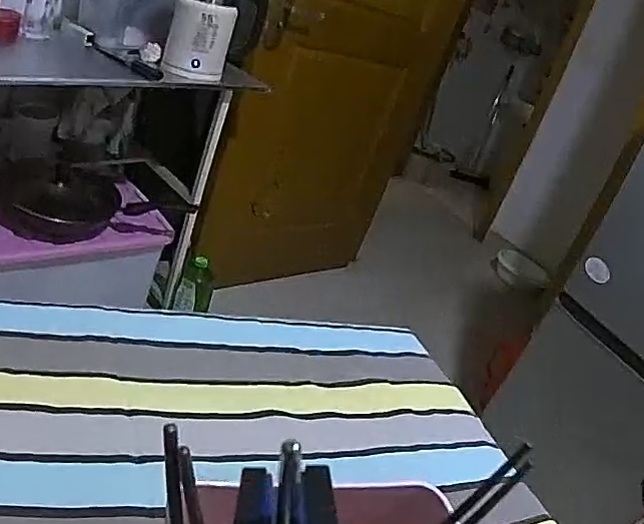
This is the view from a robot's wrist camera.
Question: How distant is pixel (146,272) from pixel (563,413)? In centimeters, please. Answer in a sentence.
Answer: Measured in 3D, the distance from pixel (563,413) to pixel (146,272) is 105.9 cm.

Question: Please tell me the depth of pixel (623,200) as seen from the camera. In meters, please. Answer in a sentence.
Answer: Pixel (623,200) is at a depth of 1.151 m.

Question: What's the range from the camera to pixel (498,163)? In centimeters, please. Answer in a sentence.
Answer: In this image, the depth of pixel (498,163) is roughly 393.7 cm.

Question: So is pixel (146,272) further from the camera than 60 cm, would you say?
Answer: Yes

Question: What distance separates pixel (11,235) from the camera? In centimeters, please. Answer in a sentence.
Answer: The depth of pixel (11,235) is 126.8 cm.

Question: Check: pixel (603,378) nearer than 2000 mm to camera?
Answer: Yes

